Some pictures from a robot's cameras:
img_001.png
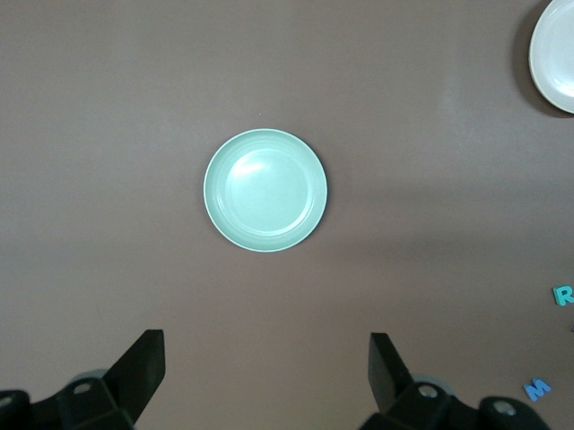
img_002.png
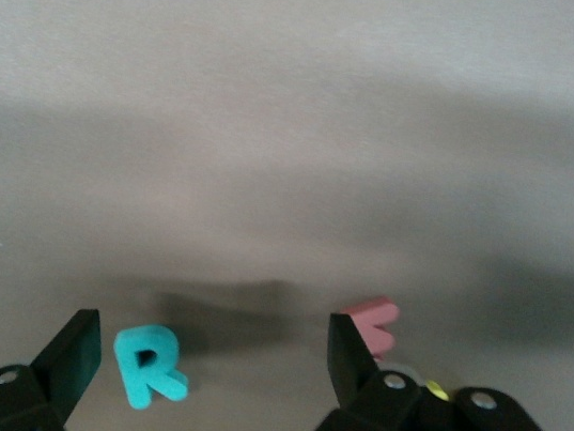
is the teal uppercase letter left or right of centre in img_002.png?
left
